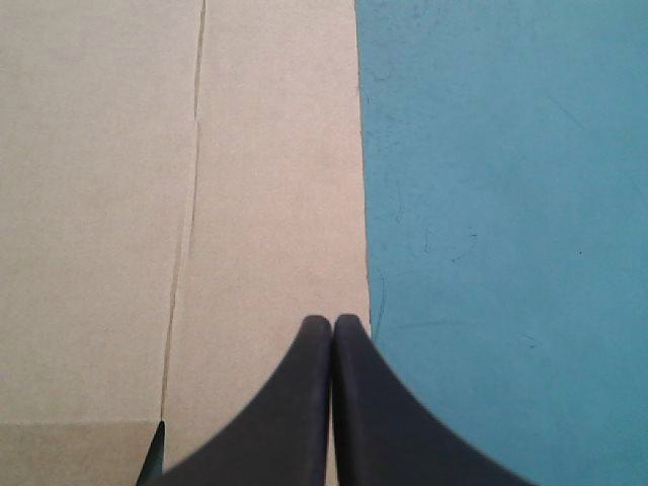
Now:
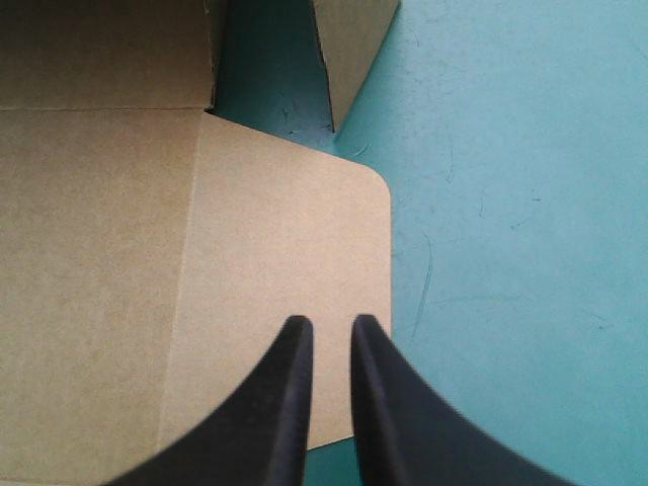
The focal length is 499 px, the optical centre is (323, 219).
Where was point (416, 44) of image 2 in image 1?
[367, 100]
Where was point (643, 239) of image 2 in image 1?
[565, 267]
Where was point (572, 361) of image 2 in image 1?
[507, 377]
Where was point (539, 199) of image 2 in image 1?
[475, 235]
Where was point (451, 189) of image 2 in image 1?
[400, 228]
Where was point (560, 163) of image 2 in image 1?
[493, 203]
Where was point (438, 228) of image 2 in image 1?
[390, 263]
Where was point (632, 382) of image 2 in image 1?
[559, 393]
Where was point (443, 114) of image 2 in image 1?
[392, 162]
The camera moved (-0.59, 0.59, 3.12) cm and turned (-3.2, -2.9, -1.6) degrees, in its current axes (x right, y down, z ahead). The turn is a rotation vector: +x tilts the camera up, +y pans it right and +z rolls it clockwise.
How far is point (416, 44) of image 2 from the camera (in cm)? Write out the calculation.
In image 1: (367, 100)
Lens distortion: small
With the camera's turn undone = (367, 100) rotated by (3.2, 2.9, 1.6) degrees = (397, 71)
Shift in y = 71 - 44 = 27 px
Pixels from centre = 71 - 219 = -148 px
Depth = (focal length * move down - pixels from centre * move ahead) / shift = (499 * 0.59 - (-148) * 3.12) / 27 = (294.41 - (-461.76)) / 27 = 756.17 / 27 = 28.0 cm
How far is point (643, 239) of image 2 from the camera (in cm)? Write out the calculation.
In image 1: (565, 267)
Lens distortion: small
With the camera's turn undone = (565, 267) rotated by (3.2, 2.9, 1.6) degrees = (595, 247)
Shift in x = 595 - 643 = -48 px
Pixels from centre = 595 - 323 = 272 px
Depth = (focal length * move right - pixels from centre * move ahead) / shift = (499 * (-0.59) - 272 * 3.12) / (-48) = (-294.41 - 848.64) / (-48) = -1143.05 / (-48) = 23.8 cm
